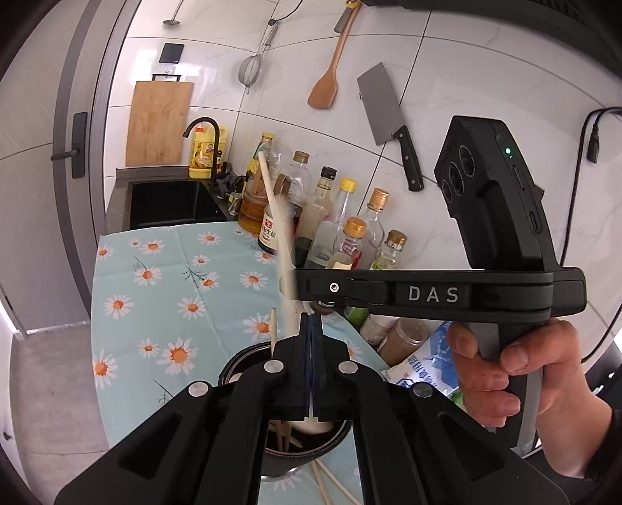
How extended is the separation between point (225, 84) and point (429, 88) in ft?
2.81

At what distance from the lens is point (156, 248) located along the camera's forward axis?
0.48 metres

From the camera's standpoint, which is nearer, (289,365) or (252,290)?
(289,365)

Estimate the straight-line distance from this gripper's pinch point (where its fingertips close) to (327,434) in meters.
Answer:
0.10

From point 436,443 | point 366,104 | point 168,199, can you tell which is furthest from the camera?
point 168,199

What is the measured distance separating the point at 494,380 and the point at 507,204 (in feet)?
0.31

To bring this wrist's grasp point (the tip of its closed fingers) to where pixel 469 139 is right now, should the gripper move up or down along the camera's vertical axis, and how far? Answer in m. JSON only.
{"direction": "up", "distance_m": 0.093}

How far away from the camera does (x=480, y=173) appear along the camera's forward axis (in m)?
0.09

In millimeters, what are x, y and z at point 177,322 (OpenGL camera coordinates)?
(-225, -104, -345)

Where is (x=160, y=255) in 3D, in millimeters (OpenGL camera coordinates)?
(-339, 9, -461)

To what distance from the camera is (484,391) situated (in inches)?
3.85

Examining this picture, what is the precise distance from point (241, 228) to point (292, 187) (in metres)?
0.22

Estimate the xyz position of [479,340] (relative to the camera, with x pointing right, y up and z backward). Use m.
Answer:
(0.092, -0.044, -0.103)

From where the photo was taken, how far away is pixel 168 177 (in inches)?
32.67

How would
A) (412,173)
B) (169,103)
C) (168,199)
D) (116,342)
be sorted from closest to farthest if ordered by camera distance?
(116,342)
(412,173)
(169,103)
(168,199)

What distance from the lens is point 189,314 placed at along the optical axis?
0.37 metres

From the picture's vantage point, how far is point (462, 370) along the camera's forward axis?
110 mm

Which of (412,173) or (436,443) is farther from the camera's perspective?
(412,173)

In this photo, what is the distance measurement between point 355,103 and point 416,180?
24.1 centimetres

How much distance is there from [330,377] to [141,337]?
359 mm

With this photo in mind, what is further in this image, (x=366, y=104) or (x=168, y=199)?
(x=168, y=199)

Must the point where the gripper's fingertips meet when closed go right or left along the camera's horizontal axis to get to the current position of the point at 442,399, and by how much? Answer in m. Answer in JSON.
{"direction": "right", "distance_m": 0.041}

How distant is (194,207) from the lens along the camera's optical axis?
0.95 metres

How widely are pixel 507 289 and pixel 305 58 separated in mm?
780

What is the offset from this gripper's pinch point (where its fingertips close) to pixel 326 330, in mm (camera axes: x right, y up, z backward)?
(26, -98, -310)

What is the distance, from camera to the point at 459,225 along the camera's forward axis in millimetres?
143

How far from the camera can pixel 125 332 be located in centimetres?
28.6
